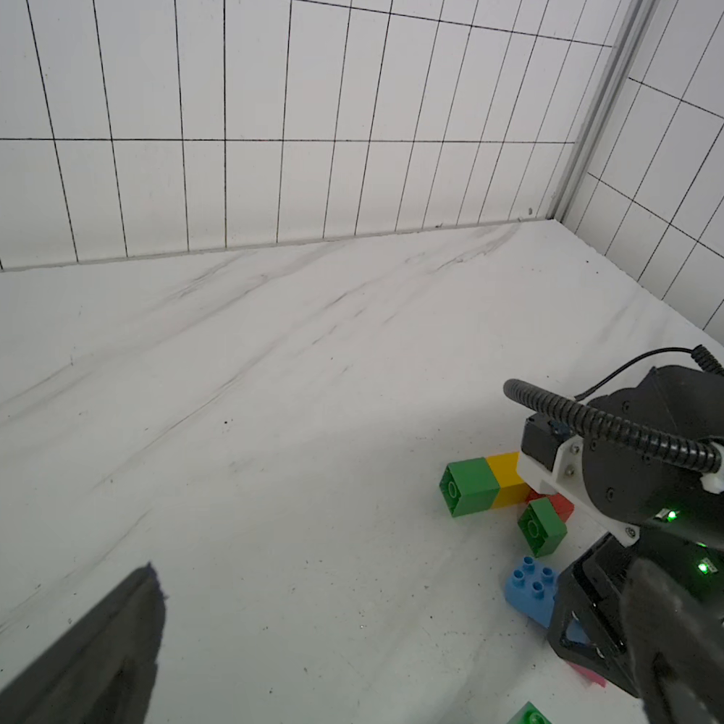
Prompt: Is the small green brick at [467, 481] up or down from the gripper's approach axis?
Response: The gripper should go down.

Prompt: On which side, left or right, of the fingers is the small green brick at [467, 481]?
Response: It's right for the small green brick at [467, 481].

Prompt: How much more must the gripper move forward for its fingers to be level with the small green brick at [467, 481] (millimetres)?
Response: 247 mm from the fingertips.

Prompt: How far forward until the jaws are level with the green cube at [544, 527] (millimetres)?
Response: Estimated 219 mm.

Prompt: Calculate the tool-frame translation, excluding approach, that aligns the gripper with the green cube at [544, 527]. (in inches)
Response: It's 5.5 in right and 9.5 in down.

